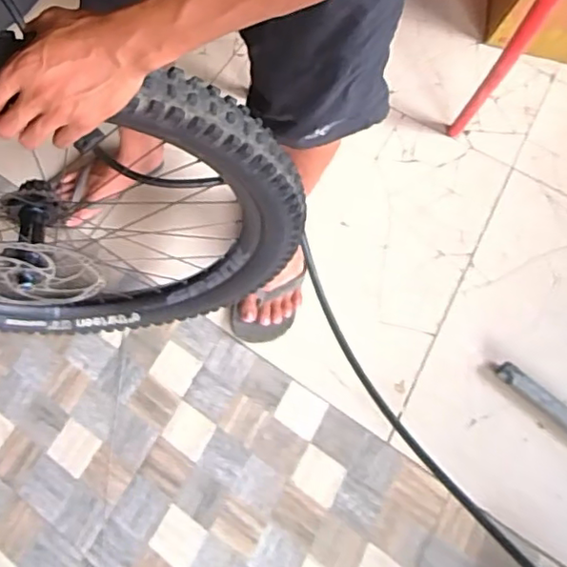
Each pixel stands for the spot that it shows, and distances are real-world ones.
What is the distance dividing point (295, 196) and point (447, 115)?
2.512 feet

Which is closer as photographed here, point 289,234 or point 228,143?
point 228,143

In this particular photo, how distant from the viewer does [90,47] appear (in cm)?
41.3

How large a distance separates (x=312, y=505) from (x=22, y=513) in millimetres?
446

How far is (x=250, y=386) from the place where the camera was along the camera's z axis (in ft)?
3.574

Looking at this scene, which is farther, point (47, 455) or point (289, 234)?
point (47, 455)

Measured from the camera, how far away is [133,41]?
0.412 metres

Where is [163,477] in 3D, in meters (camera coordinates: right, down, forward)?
(-0.205, 0.293, 1.023)

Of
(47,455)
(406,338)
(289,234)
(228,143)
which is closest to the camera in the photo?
(228,143)

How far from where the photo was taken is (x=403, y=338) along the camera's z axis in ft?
3.816

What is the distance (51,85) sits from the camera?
1.354 ft

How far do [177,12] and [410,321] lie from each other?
867mm

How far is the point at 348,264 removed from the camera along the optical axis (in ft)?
3.740

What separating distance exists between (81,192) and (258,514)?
1.971 feet

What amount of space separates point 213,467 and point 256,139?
628 millimetres

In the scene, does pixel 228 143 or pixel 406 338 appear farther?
pixel 406 338

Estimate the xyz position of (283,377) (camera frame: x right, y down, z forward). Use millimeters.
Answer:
(-18, 143, 1101)

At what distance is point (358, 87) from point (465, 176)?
0.636 m

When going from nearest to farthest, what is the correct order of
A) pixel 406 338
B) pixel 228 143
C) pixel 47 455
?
pixel 228 143 → pixel 47 455 → pixel 406 338

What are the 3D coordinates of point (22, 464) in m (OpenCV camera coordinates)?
(-0.429, 0.287, 0.986)

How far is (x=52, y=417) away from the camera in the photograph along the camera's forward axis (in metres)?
1.009

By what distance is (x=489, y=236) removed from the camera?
1.255 m

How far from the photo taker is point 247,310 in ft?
3.568
